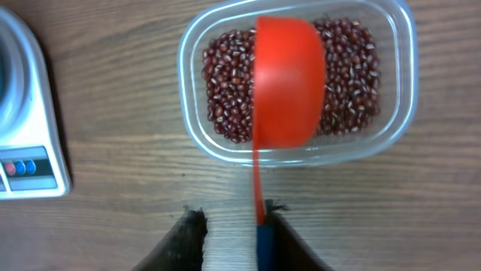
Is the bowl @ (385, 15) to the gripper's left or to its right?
The bowl @ (385, 15)? right.
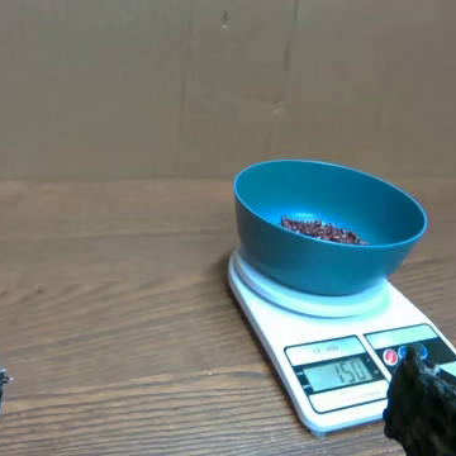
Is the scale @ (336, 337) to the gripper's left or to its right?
The scale @ (336, 337)? right.
